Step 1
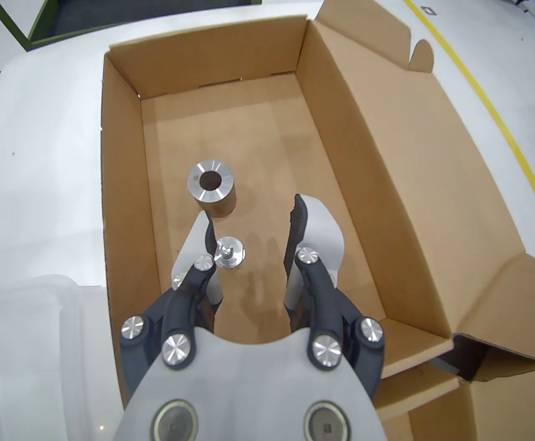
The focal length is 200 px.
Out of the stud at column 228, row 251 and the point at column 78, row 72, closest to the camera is the stud at column 228, row 251.
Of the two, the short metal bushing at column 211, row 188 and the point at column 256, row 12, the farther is the point at column 256, row 12.
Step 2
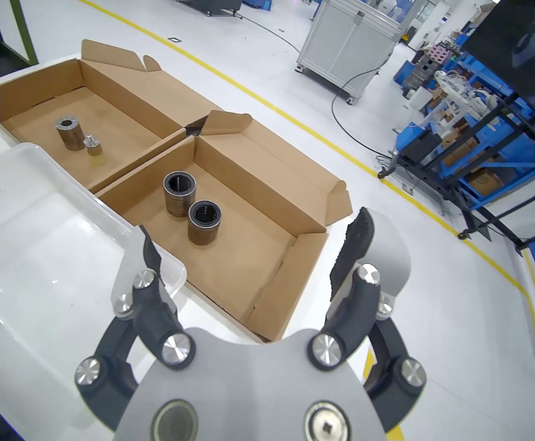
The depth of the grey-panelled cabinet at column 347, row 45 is 88.7 inches.
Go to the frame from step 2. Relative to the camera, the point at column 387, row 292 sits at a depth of 3.2 inches.
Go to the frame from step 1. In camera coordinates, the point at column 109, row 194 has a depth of 5.9 inches.
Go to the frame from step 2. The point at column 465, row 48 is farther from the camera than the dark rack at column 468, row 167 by 58.0 inches.
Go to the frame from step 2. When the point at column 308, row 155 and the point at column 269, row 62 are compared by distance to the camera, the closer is the point at column 308, row 155.
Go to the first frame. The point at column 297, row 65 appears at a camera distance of 9.8 inches.
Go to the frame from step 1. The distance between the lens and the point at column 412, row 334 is 5.7 inches.
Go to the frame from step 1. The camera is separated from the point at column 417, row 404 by 4.4 inches.
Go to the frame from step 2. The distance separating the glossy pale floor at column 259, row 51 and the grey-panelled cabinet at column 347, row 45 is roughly 44.3 inches.
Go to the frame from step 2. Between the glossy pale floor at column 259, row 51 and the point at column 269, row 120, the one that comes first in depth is the point at column 269, row 120.
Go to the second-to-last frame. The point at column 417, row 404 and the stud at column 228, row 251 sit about 6.7 inches from each other.
